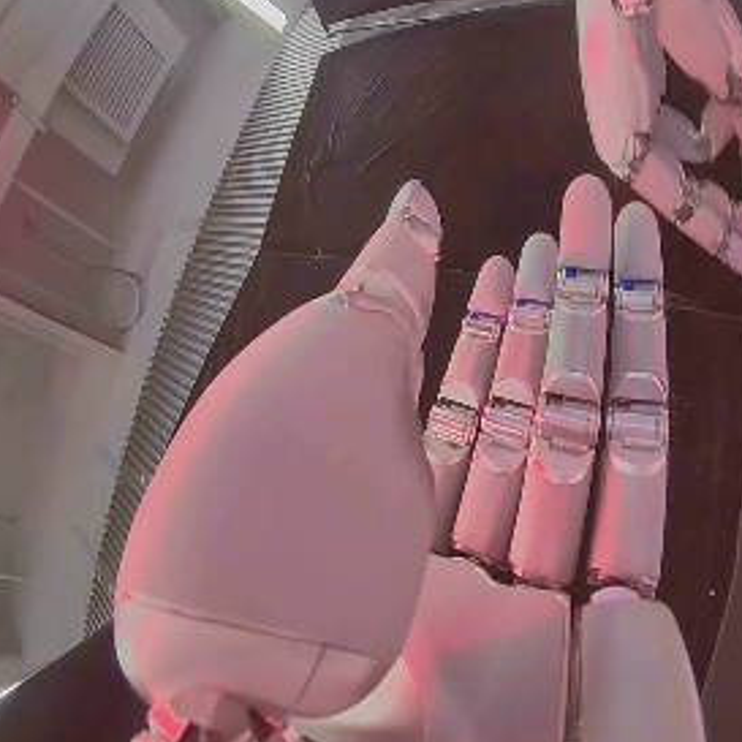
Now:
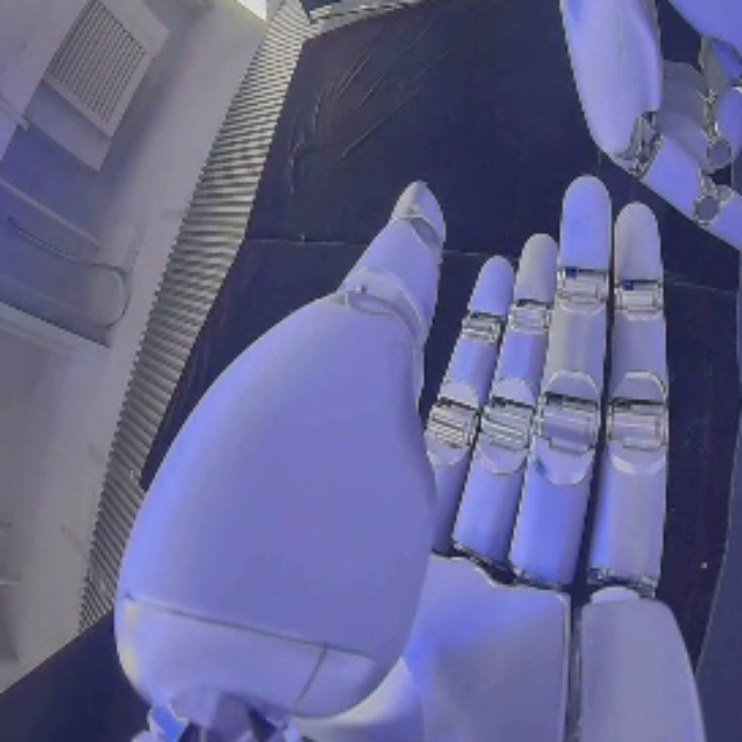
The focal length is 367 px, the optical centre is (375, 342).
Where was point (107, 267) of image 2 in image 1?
[123, 272]
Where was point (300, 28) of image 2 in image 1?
[317, 42]
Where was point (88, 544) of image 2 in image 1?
[97, 546]
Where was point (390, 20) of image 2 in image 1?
[407, 36]
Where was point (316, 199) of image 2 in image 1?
[332, 215]
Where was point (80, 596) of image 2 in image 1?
[87, 596]
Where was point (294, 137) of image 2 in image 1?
[311, 151]
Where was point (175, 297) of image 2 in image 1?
[190, 305]
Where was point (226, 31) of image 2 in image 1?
[244, 42]
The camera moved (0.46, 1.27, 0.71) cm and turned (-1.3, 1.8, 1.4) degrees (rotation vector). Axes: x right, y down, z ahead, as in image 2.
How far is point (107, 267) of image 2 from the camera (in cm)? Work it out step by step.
Match in image 1: (123, 272)
Lens distortion: too large to triangulate
Depth ≈ 151.0 cm
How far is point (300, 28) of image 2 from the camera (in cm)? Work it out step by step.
Match in image 1: (317, 42)
Lens distortion: too large to triangulate
Depth ≈ 143.6 cm
